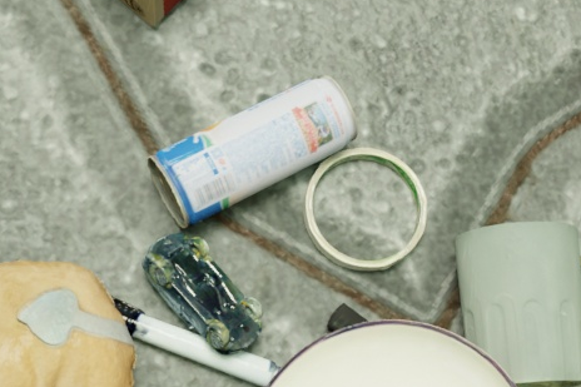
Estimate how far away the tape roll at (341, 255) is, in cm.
79.3
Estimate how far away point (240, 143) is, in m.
0.74
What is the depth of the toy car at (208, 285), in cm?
74.0
